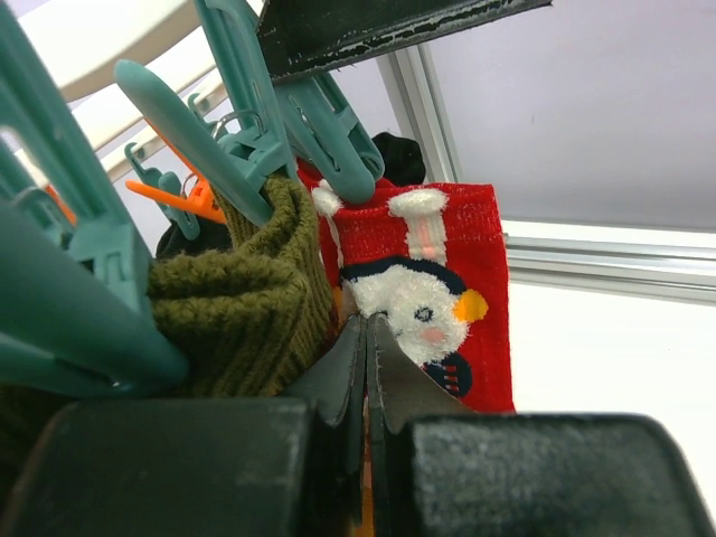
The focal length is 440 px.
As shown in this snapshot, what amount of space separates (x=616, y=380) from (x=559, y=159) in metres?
0.31

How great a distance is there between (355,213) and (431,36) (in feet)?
0.18

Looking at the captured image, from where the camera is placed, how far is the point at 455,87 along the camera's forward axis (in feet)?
1.95

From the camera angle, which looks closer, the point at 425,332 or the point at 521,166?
the point at 425,332

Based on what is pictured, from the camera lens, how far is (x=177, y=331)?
78mm

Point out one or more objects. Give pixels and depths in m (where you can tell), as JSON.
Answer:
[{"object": "teal clip", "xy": [336, 134], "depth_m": 0.136}, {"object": "red sock", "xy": [469, 269], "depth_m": 0.139}, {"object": "olive ribbed sock", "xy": [235, 301]}]

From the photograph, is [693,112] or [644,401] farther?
[693,112]

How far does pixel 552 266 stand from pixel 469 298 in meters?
0.42

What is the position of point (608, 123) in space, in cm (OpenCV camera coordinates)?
(29.7, -17.7, 52.7)

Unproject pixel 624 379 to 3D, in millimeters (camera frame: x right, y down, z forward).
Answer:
(244, 103, 405)

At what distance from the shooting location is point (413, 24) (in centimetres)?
10.5

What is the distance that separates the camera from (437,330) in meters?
0.14

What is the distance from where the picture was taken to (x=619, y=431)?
0.03 m

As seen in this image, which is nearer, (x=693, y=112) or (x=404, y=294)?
(x=404, y=294)

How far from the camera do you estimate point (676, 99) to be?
1.556ft

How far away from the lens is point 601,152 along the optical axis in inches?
21.86

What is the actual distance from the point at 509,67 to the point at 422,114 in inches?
7.25

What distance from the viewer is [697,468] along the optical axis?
33.7 cm
